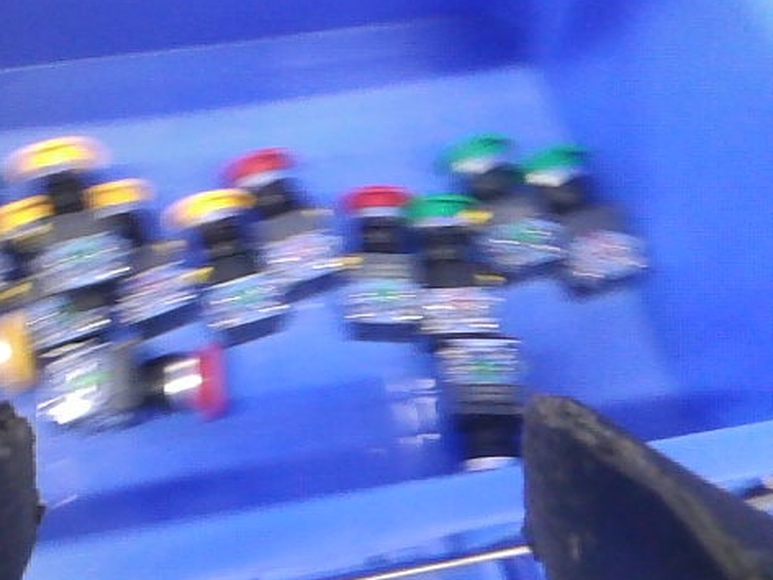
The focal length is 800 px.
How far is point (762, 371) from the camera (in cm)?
35.3
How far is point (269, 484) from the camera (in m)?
0.380
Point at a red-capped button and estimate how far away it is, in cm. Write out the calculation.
Position in the image: (262, 161)
Edges: (224, 176), (289, 154)
Size in the image = sqrt((289 - 224)^2 + (176 - 154)^2) = 69 px
Physical size ≈ 3.7 cm
Depth = focal length * physical size / size in the image = 800 * 3.7 / 69 = 42.9 cm
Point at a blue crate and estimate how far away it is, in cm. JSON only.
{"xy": [194, 38], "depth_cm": 47.7}
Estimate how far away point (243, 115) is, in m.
0.470
